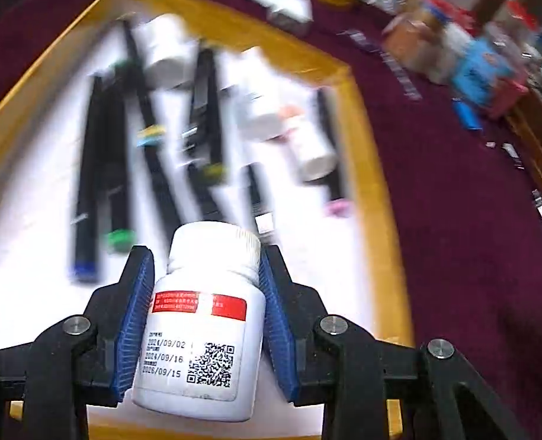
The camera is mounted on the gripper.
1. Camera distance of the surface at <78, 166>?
17.4 cm from the camera.
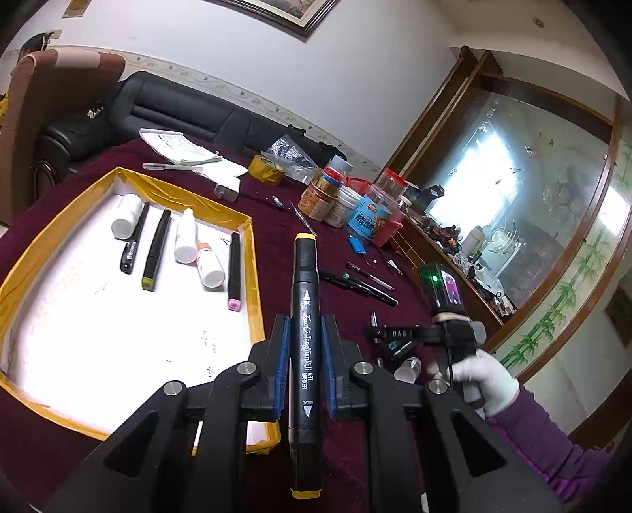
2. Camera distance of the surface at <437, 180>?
155.2 cm from the camera.
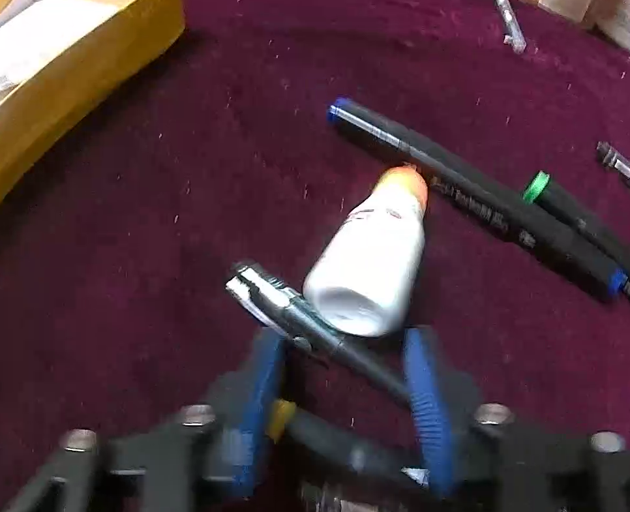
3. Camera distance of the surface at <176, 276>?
14.1 cm from the camera.
